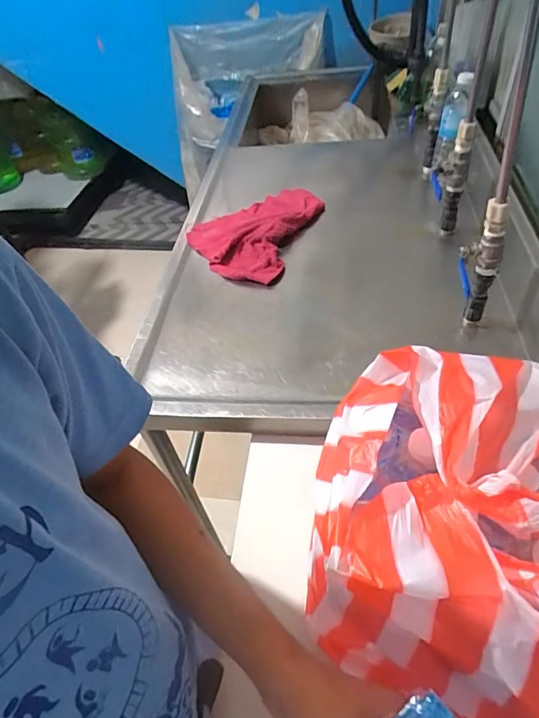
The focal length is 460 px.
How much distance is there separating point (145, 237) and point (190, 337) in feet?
6.110

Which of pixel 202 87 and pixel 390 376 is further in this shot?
pixel 202 87

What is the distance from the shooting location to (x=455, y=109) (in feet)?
2.733

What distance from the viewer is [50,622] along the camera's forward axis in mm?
238

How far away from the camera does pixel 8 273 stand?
0.795ft

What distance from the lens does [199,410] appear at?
2.116ft

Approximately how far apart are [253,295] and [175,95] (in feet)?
3.869

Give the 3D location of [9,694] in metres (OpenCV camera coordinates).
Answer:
(-0.126, 0.163, 0.222)

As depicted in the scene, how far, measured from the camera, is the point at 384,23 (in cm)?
123.9

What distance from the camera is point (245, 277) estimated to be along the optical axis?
83.4cm

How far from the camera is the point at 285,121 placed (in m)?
1.446

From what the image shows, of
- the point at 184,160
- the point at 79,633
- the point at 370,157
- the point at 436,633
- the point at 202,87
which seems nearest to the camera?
the point at 79,633

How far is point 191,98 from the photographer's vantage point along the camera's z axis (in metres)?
1.563

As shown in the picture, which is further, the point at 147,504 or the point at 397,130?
the point at 397,130

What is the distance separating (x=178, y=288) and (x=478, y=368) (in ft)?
1.906

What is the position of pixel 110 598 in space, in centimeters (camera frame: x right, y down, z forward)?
(-9.2, 13.8, 26.3)

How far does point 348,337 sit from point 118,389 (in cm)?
43.0

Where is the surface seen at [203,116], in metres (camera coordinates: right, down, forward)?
(-0.223, -0.825, 1.555)

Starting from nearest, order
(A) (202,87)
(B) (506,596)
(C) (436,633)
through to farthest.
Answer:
1. (B) (506,596)
2. (C) (436,633)
3. (A) (202,87)

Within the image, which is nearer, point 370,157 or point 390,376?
point 390,376

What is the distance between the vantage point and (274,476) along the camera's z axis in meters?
0.631

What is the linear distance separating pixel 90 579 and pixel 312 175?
104.9 centimetres

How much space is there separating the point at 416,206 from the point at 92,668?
1036 millimetres
